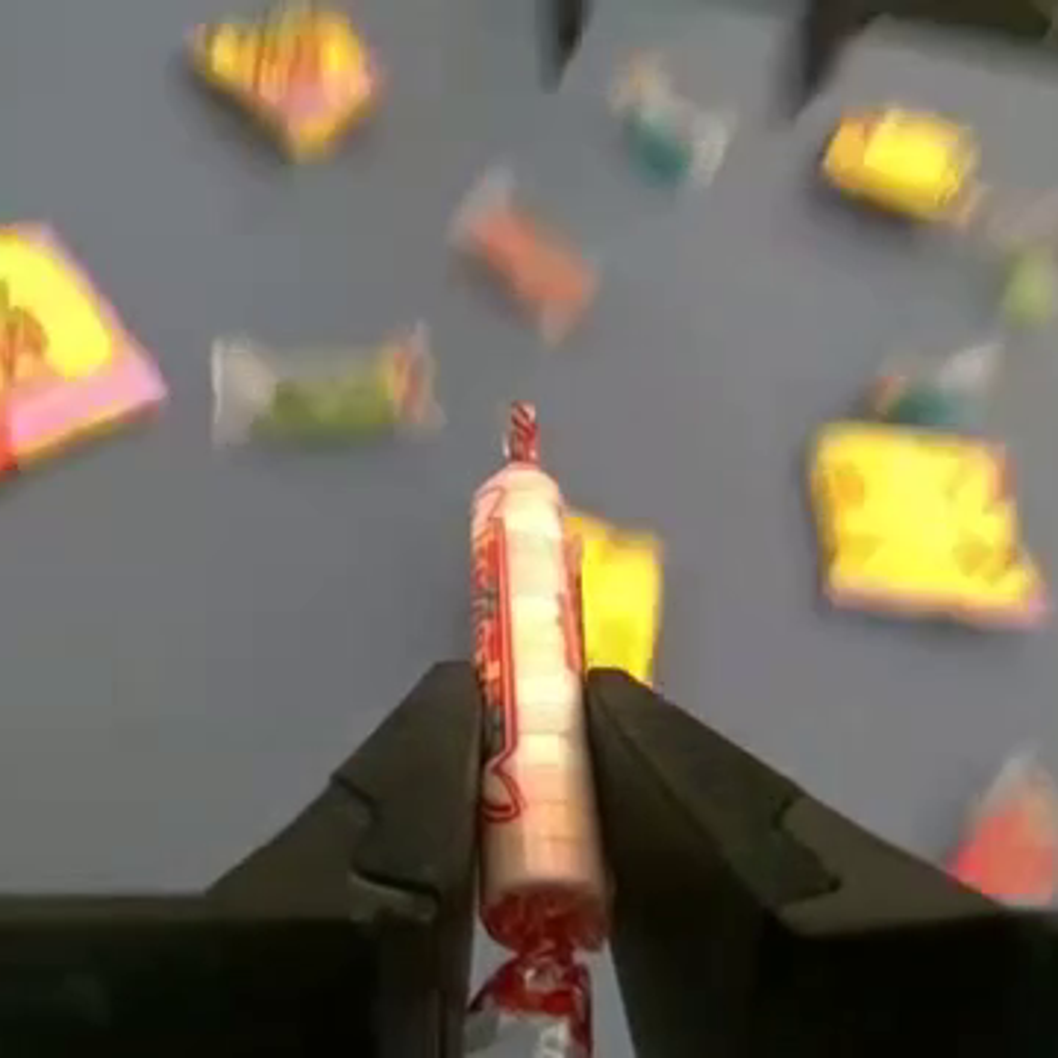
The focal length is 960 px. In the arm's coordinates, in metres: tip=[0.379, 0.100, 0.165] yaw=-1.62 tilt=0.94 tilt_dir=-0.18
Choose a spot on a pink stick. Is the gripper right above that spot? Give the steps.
Pink stick: at (521, 692)
Where the gripper would land: (540, 696)
Offset right in the picture ≈ -0.004 m
Offset up in the picture ≈ -0.003 m
Picture right, in the arm's axes = (cos(yaw), sin(yaw)) = (cos(-1.62), sin(-1.62)) = (-0.049, -0.999)
Picture up, in the arm's axes = (-sin(yaw), cos(yaw)) = (0.999, -0.049)
Move = offset right × picture right + offset up × picture up = -0.004 × (-0.049, -0.999) + (-0.003) × (0.999, -0.049) = (-0.003, 0.004) m
Goal = tip + move = (0.379, 0.100) + (-0.003, 0.004) = (0.376, 0.104) m
Distance to move = √((-0.003)² + 0.004²) = 0.005 m
Lined up (within 0.02 m)? 0.005 < 0.02, so yes
